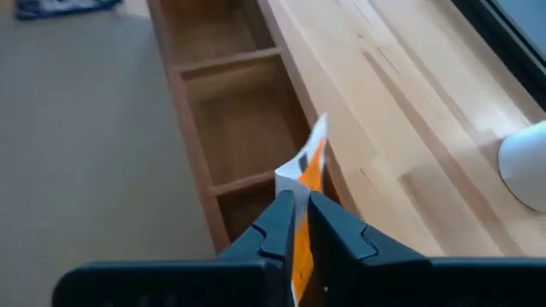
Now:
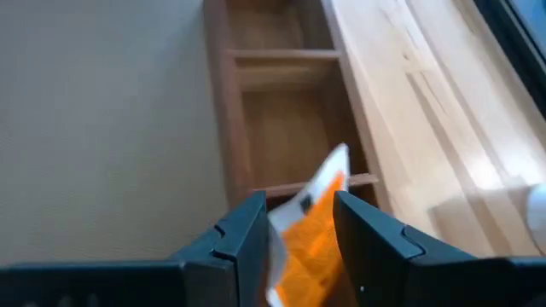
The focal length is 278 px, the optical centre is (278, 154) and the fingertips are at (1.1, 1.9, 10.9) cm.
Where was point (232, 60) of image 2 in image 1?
[178, 76]
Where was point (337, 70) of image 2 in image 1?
[281, 65]
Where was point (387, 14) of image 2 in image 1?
out of view
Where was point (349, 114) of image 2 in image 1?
[297, 104]
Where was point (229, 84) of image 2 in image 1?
[177, 99]
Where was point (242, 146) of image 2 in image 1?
[195, 151]
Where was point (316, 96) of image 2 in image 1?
[270, 91]
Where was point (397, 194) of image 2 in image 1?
[365, 167]
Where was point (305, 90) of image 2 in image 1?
[259, 88]
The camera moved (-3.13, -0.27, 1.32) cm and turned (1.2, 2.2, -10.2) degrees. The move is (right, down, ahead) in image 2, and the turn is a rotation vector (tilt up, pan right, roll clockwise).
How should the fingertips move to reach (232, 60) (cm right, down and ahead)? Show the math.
In image 1: (178, 76)
Lens distortion: small
Without the rotation = (178, 76) rotated by (-1.2, -2.2, 10.2) degrees = (182, 64)
Disparity in x = 182 − 232 = -50 px
Pixels from centre = 182 − 278 = -96 px
Depth = (focal length × move right − pixels from centre × move ahead) ÷ disparity = (278 × (-3.13) − (-96) × 1.32) ÷ (-50) = (-870.14 − (-126.72)) ÷ (-50) = -743.42 ÷ (-50) = 14.9 cm
Right of the camera = (x − centre x) × depth ÷ focal length = (232 − 278) × 14.9 ÷ 278 = -2.5 cm
Down from the camera = (y − centre y) × depth ÷ focal length = (60 − 154) × 14.9 ÷ 278 = -5.0 cm
From the fingertips = (right, down, depth) − fingertips = (-2.5, -5.0, 14.9) − (1.1, 1.9, 10.9) = (-3.6, -6.9, 4.0) cm
Between the fingers? no
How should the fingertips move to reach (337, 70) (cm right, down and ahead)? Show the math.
In image 1: (281, 65)
Lens distortion: small
Without the rotation = (281, 65) rotated by (-1.2, -2.2, 10.2) degrees = (285, 72)
Disparity in x = 285 − 337 = -52 px
Pixels from centre = 285 − 278 = 7 px
Depth = (focal length × move right − pixels from centre × move ahead) ÷ disparity = (278 × (-3.13) − 7 × 1.32) ÷ (-52) = (-870.14 − 9.24) ÷ (-52) = -879.38 ÷ (-52) = 16.9 cm
Right of the camera = (x − centre x) × depth ÷ focal length = (337 − 278) × 16.9 ÷ 278 = 3.6 cm
Down from the camera = (y − centre y) × depth ÷ focal length = (70 − 154) × 16.9 ÷ 278 = -5.1 cm
From the fingertips = (right, down, depth) − fingertips = (3.6, -5.1, 16.9) − (1.1, 1.9, 10.9) = (2.5, -7.0, 6.0) cm
Between the fingers? no
